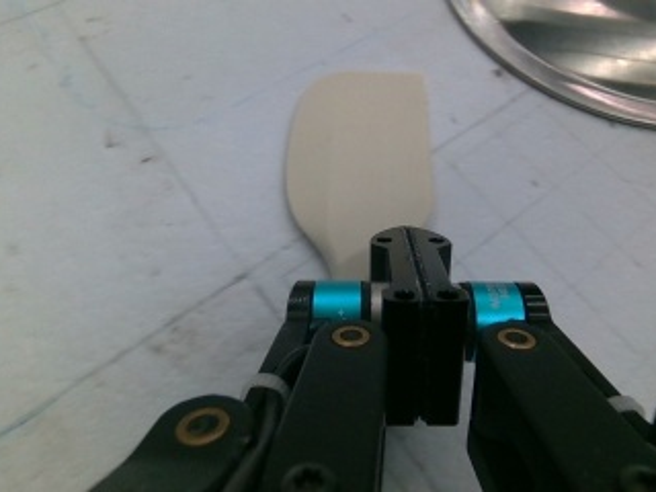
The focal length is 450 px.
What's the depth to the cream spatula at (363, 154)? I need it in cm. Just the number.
13.1
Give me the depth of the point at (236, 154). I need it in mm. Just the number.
132
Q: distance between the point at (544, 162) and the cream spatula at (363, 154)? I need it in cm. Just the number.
5.4
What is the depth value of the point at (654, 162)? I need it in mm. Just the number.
128
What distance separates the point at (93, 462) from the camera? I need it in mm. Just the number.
98
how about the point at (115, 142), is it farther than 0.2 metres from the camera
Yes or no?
no
